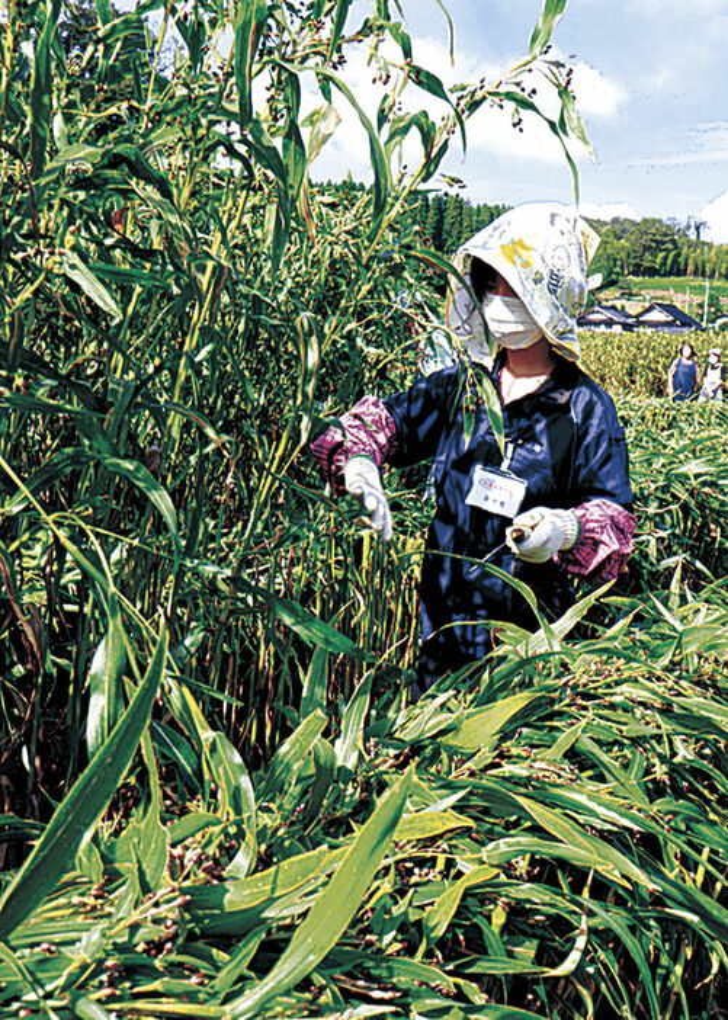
<question>open gripper how much for the pink patterned sleeve at (355, 439)? Answer in a sentence.</question>
<answer>The span of the pink patterned sleeve at (355, 439) from edge to edge is 0.12 meters.</answer>
<question>Looking at the picture, what's the actual width of the white head cover with print at (531, 272)? Answer in a sentence.</question>
<answer>The white head cover with print at (531, 272) measures 0.33 meters across.</answer>
<question>Nearer to camera: the white work glove at (369, 493), or the pink patterned sleeve at (355, 439)? Answer in a sentence.</question>
<answer>When the white work glove at (369, 493) and the pink patterned sleeve at (355, 439) are compared by distance to the camera, the closer is the white work glove.</answer>
